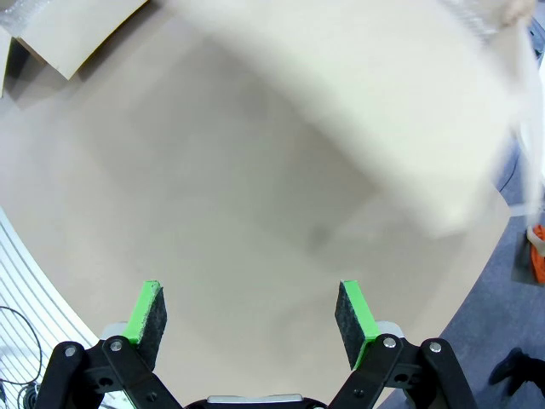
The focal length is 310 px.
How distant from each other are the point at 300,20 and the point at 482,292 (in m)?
1.665

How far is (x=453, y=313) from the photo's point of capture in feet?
1.356

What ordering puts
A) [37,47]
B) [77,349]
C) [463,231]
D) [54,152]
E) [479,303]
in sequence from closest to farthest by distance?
[77,349] < [37,47] < [54,152] < [463,231] < [479,303]

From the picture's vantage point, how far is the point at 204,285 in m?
0.389

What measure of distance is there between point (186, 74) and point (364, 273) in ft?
1.244

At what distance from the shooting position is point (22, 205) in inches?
14.71

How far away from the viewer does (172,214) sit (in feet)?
1.290

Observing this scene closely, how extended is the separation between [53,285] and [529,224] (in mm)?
2235

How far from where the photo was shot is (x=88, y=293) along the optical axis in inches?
14.70

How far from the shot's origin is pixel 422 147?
43.4 cm

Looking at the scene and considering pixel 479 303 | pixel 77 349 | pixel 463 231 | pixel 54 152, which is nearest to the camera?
pixel 77 349

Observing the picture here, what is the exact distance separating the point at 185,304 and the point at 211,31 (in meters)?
0.400

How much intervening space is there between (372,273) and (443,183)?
184 millimetres

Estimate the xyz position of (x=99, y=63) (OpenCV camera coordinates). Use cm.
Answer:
(-28.0, -23.7, 40.2)

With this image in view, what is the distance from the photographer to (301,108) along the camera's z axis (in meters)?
0.419

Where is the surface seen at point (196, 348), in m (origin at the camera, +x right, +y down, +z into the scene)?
(-0.104, 0.187, 0.380)

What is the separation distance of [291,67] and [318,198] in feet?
0.625

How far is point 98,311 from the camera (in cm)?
37.2

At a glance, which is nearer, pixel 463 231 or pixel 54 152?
pixel 54 152

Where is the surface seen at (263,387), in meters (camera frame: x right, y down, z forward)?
(-0.013, 0.246, 0.382)

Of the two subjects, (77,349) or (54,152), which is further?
(54,152)

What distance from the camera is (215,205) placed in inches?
15.70

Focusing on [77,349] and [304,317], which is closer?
[77,349]
